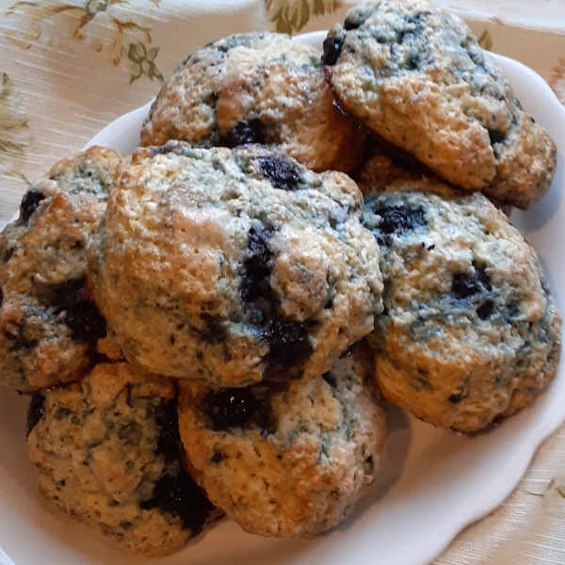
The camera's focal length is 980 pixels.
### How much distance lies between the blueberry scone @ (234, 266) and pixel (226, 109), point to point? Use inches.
2.8 inches

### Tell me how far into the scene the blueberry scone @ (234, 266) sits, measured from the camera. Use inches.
10.2 inches

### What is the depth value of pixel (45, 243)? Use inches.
11.5 inches

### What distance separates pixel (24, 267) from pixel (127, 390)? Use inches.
1.9 inches

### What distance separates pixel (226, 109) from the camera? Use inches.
12.2 inches

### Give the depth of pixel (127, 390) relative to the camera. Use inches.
11.6 inches

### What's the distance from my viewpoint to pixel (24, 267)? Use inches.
11.5 inches

